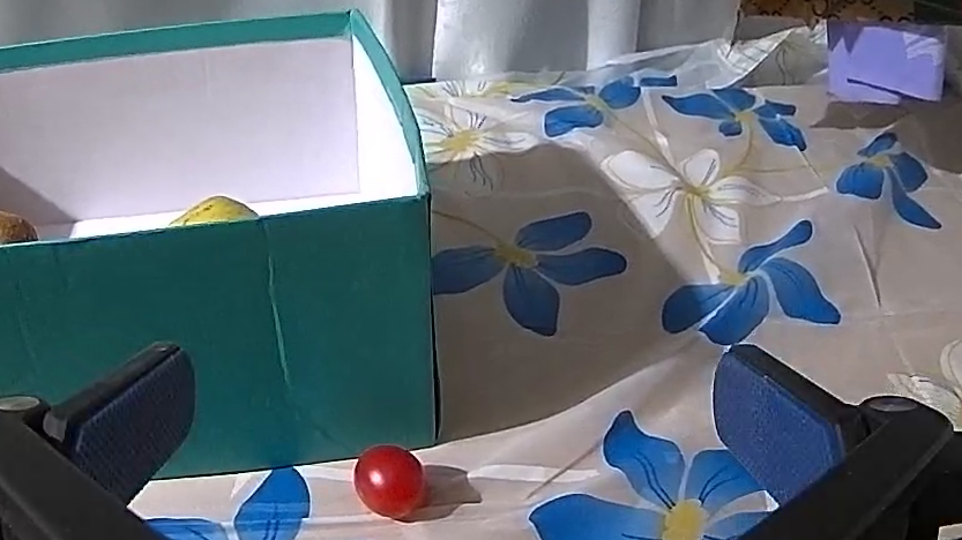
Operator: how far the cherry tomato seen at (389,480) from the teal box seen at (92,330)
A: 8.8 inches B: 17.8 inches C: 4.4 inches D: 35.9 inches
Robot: C
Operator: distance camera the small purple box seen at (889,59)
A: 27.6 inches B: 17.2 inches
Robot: B
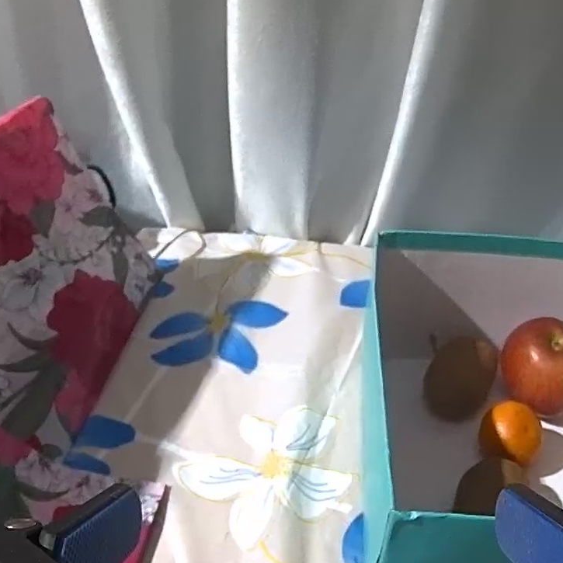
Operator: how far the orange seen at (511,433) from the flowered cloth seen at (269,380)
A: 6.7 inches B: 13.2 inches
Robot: A
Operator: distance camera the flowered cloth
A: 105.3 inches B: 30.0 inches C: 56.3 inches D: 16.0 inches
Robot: D
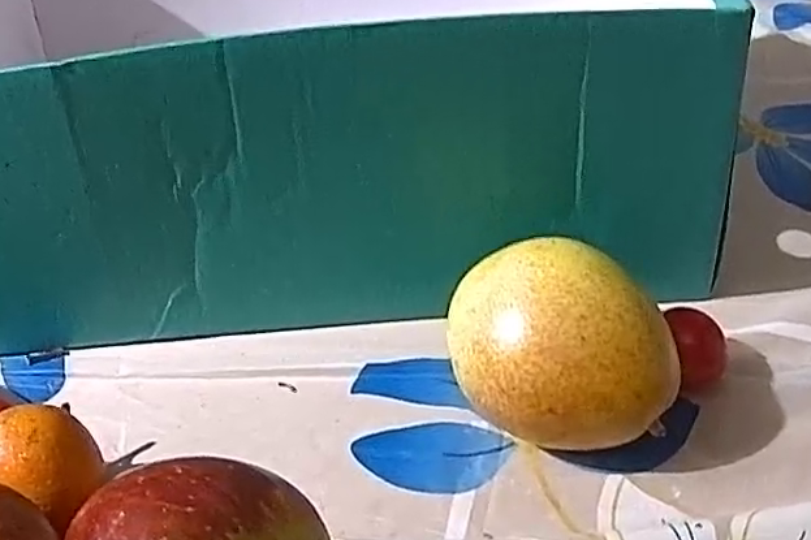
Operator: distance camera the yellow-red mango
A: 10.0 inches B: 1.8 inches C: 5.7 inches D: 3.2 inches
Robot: A
